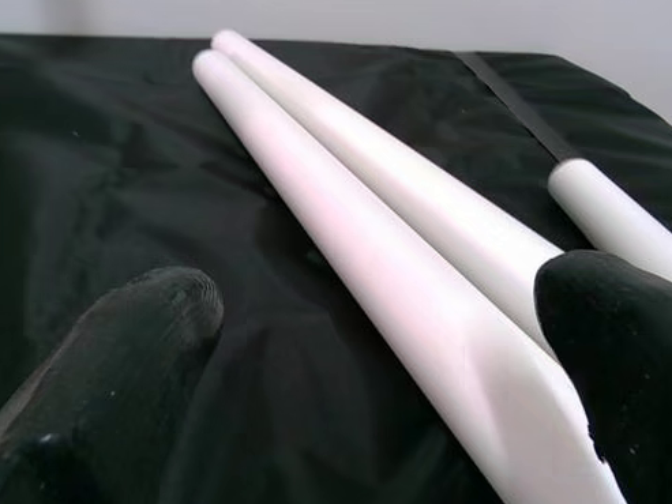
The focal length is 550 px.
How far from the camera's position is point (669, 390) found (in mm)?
66

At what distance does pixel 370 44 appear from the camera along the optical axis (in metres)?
0.448

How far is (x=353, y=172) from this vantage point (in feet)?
0.760

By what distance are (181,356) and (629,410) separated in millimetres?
61

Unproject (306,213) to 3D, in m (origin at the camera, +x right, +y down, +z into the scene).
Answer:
(-0.011, -0.014, 0.198)

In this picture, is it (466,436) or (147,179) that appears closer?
(466,436)

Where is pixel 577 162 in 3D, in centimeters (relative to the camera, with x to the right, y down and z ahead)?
(11.3, -4.2, 25.6)

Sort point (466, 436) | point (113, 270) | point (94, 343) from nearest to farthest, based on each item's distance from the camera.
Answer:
point (94, 343)
point (466, 436)
point (113, 270)

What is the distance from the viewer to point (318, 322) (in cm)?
18.3

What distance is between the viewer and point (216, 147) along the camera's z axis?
278 mm

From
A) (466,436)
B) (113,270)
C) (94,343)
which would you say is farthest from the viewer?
(113,270)

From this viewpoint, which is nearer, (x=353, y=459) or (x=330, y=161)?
(x=353, y=459)

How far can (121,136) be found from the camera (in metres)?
0.275

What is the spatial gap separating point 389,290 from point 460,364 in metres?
0.032

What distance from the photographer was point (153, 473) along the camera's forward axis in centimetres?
7.1

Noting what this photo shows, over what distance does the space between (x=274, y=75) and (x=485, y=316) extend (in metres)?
0.216

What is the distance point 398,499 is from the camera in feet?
0.436

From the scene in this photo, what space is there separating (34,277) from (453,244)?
0.469 ft

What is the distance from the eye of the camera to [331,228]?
7.21 inches

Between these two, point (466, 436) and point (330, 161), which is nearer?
point (466, 436)

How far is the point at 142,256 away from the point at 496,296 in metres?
0.125

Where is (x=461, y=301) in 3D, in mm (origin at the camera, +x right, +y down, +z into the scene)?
(33, 13, 147)

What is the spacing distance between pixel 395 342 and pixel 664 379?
0.087m
